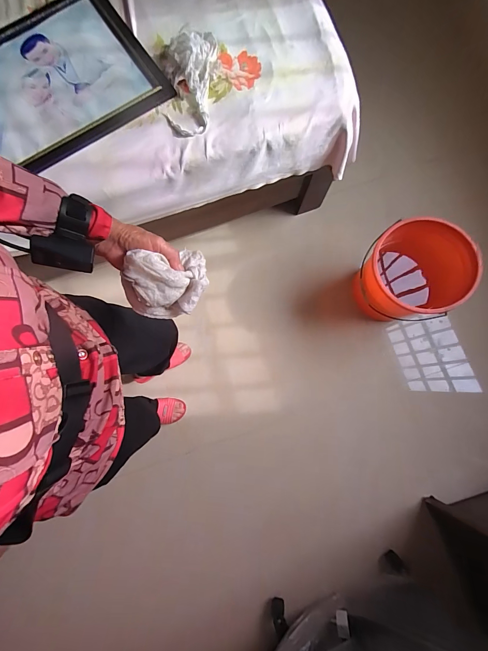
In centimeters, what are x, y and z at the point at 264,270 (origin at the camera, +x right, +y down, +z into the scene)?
(7.5, -22.1, 129.9)

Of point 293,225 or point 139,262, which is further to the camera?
point 293,225

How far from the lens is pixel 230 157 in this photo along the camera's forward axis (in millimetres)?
859

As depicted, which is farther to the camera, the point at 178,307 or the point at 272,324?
the point at 272,324

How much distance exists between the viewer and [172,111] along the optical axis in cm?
84.2

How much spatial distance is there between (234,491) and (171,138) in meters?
1.233

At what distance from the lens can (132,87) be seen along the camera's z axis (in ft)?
2.810

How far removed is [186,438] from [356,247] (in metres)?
1.006

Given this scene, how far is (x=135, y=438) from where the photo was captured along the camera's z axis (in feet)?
2.507

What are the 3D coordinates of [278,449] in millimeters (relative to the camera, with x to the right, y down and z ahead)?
(123, 482, 1202)

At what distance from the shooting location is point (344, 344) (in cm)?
120.9

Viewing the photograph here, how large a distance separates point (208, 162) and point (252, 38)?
37.2 cm

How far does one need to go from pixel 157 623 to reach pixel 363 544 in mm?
838

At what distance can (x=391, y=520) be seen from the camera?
1.171m

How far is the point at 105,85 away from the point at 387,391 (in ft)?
4.436

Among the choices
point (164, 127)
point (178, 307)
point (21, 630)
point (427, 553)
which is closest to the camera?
point (178, 307)

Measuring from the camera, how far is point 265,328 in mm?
1221

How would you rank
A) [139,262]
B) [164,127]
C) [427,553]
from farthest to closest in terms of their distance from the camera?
[427,553], [164,127], [139,262]

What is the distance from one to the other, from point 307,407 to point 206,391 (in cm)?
38.2

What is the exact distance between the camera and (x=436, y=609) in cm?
95.8

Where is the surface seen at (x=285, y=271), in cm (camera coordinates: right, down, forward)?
(16.0, -21.7, 129.7)

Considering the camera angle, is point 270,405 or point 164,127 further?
point 270,405

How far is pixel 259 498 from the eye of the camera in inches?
47.42
